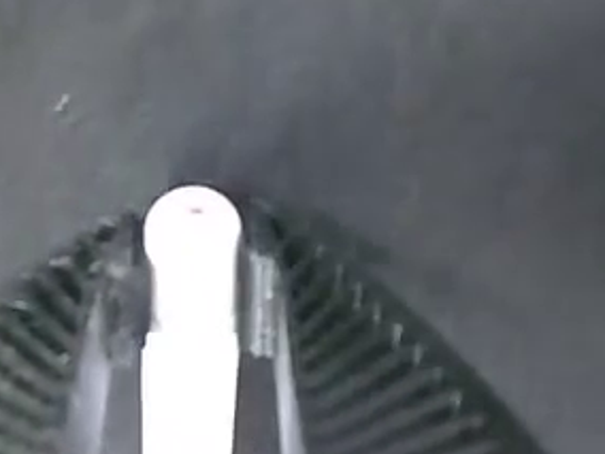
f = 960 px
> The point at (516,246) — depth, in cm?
12.6 cm
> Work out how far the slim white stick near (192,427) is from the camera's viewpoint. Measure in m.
0.140 m
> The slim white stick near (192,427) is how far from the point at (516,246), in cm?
5.2 cm
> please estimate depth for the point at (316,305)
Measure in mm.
111 mm
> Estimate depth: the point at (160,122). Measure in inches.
4.7 in
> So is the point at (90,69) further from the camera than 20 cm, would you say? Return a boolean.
false
